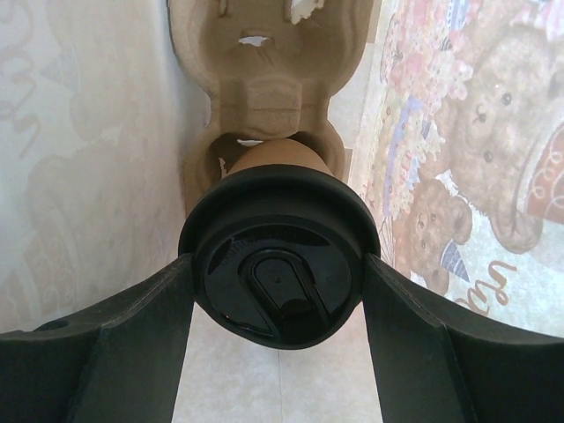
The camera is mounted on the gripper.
> Between point (x=278, y=307) and point (x=82, y=322), which is nearer the lens?
point (x=82, y=322)
> Between point (x=273, y=284) and point (x=157, y=311), which is nearer the lens?
point (x=157, y=311)
> Between point (x=390, y=299) and point (x=440, y=342), which is nearer the lens?
point (x=440, y=342)
> I want to know how far point (x=259, y=187) is from the camera. Report lengths in centimeters.
13.5 centimetres
> Between point (x=278, y=307) and point (x=259, y=187), what's the distance? Report lengths in centimeters.
5.3 centimetres
